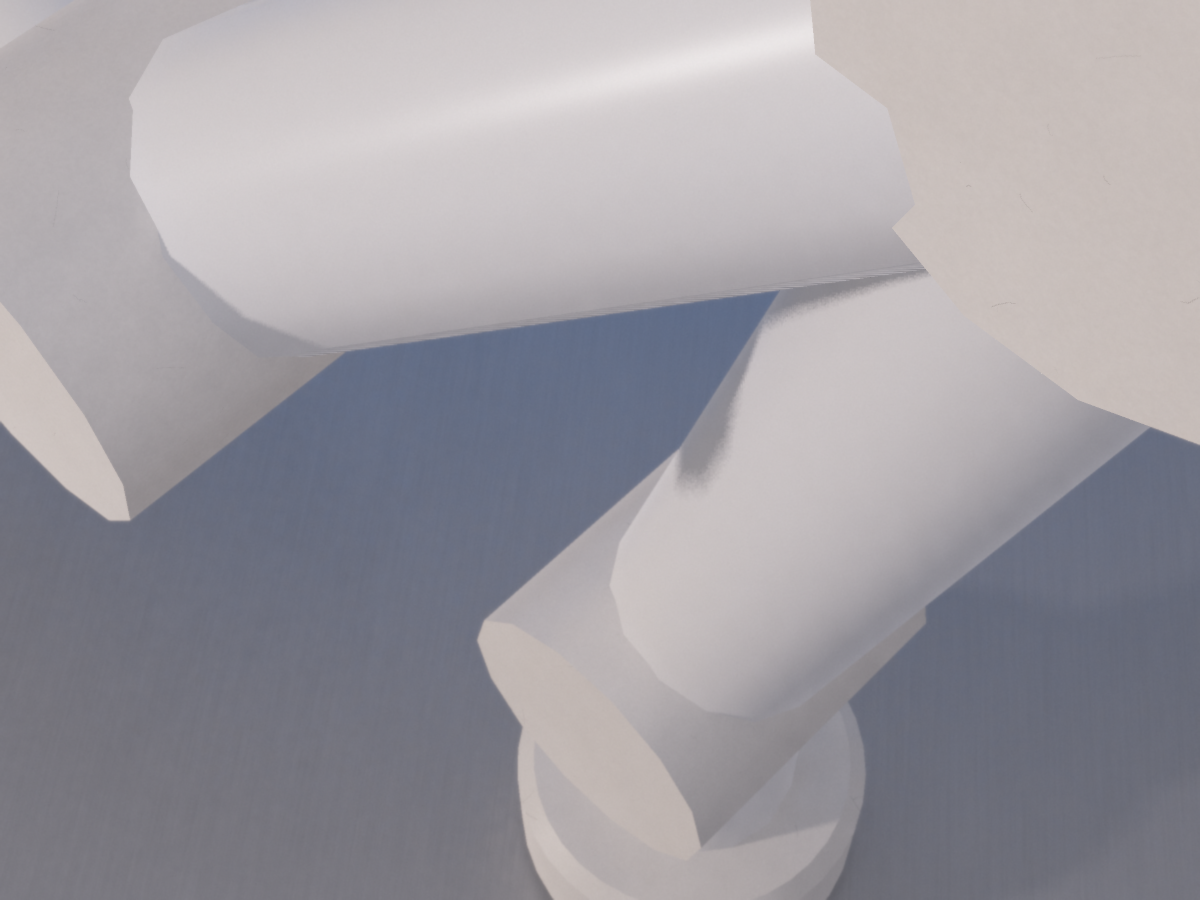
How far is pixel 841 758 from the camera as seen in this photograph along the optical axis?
454mm

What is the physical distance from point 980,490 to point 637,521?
0.12 m

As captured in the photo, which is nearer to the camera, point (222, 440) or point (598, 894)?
point (222, 440)

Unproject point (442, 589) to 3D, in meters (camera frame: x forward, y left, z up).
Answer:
(0.518, 0.043, -0.038)

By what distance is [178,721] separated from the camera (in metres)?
0.50

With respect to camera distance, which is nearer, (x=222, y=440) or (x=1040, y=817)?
(x=222, y=440)

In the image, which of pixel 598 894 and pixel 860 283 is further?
pixel 598 894

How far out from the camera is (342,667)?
506mm

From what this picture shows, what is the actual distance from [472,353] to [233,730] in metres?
0.13

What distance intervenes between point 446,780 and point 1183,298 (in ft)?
1.15

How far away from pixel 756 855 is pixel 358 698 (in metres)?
0.12

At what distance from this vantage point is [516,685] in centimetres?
39.7

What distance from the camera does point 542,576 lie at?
38.6 cm

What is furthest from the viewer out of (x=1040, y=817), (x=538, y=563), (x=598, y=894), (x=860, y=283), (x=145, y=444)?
(x=538, y=563)

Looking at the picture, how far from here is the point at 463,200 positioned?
21.4 centimetres

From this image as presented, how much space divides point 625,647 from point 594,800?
0.200ft

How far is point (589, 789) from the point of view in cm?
40.7

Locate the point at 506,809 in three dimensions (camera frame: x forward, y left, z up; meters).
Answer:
(0.485, 0.024, -0.091)

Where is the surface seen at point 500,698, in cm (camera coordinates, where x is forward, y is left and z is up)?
(50.1, 2.6, -6.5)

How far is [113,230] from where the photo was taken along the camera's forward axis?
244 millimetres

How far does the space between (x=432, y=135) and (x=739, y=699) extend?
0.547 ft

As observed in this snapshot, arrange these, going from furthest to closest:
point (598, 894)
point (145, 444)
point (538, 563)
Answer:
point (538, 563) > point (598, 894) > point (145, 444)

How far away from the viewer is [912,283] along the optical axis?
21.5cm
